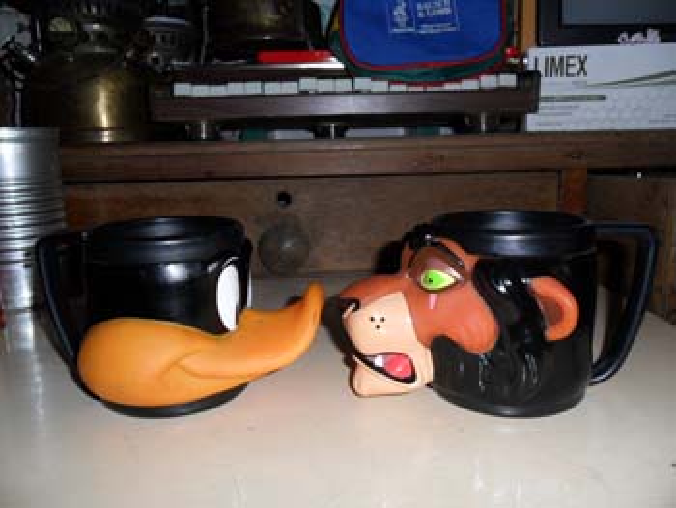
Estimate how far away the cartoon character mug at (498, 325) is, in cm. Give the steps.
Opposite edges: (341, 313), (644, 313)
Real size ≈ 17.5 cm
Apparent size = 644 - 341 = 303 px
Focal length ≈ 530 px
Depth = focal length * real size / apparent size = 530 * 17.5 / 303 = 30.6 cm
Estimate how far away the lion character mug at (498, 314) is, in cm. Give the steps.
Opposite edges: (341, 310), (646, 310)
Real size ≈ 17.6 cm
Apparent size = 646 - 341 = 305 px
Depth = focal length * real size / apparent size = 530 * 17.6 / 305 = 30.6 cm
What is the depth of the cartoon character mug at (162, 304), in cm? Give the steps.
Opposite edges: (43, 297), (323, 297)
Real size ≈ 16.5 cm
Apparent size = 323 - 43 = 280 px
Depth = focal length * real size / apparent size = 530 * 16.5 / 280 = 31.2 cm
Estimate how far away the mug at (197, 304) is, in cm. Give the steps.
Opposite edges: (43, 297), (324, 297)
Real size ≈ 16.5 cm
Apparent size = 324 - 43 = 281 px
Depth = focal length * real size / apparent size = 530 * 16.5 / 281 = 31.1 cm
